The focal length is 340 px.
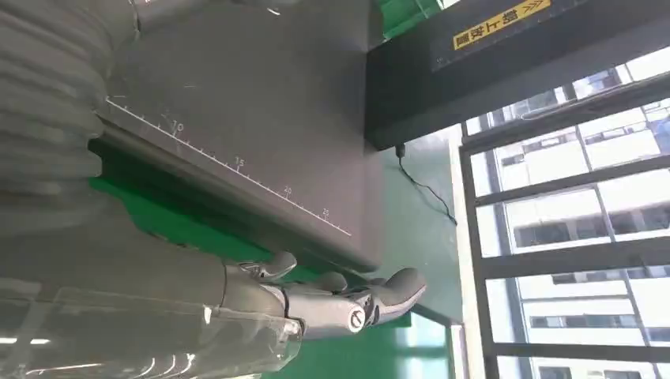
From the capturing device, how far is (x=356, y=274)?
1.270 ft

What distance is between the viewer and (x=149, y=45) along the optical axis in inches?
8.55

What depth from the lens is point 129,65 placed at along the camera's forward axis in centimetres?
20.4
